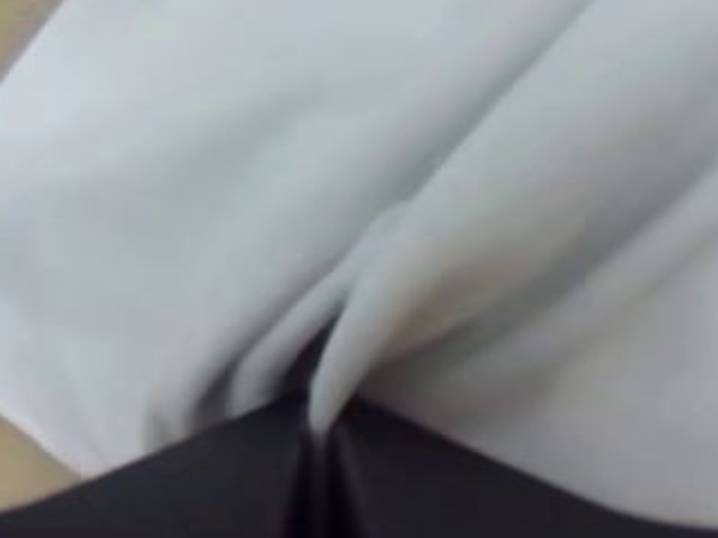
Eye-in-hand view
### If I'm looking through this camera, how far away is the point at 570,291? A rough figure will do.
Somewhere near 14 cm.

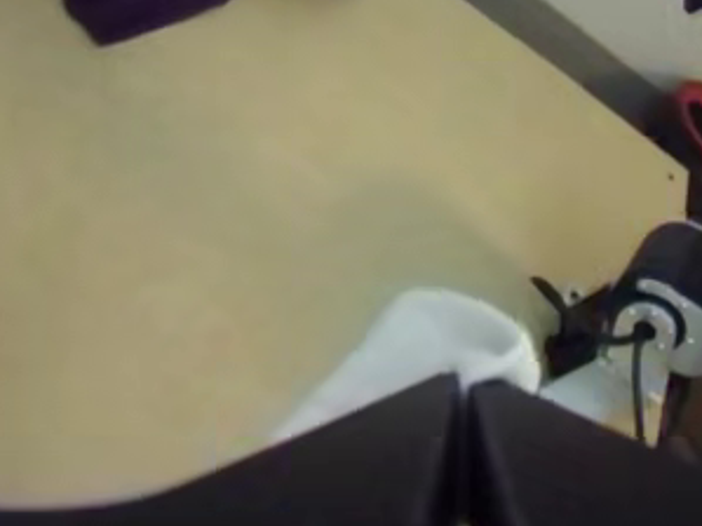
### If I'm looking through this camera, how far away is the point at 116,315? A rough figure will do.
Somewhere near 40 cm.

